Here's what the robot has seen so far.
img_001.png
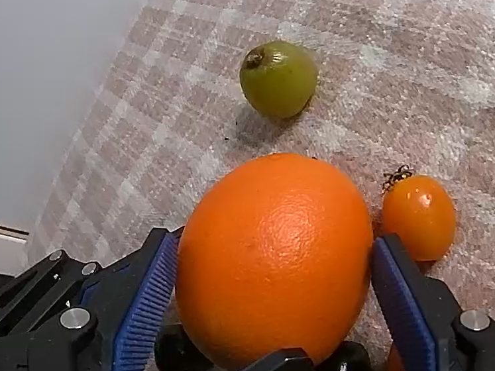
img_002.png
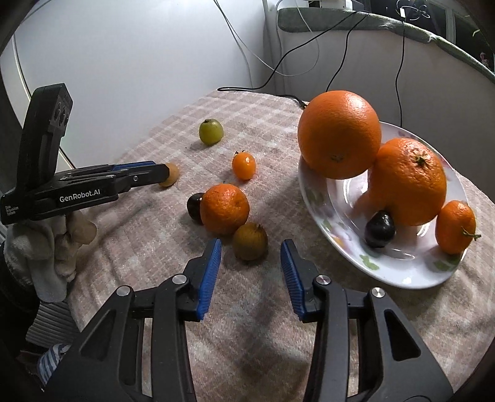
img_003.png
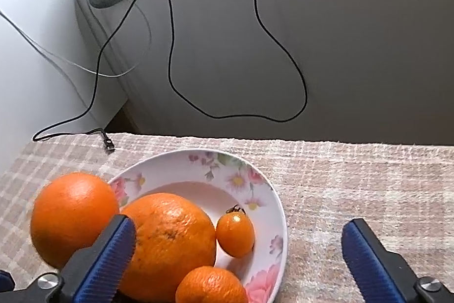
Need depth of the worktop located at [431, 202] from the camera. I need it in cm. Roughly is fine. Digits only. 19
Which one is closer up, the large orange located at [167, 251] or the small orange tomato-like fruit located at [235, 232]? large orange
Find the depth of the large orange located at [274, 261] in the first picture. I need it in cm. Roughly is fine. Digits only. 11
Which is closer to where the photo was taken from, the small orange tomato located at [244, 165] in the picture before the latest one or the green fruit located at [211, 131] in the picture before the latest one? small orange tomato
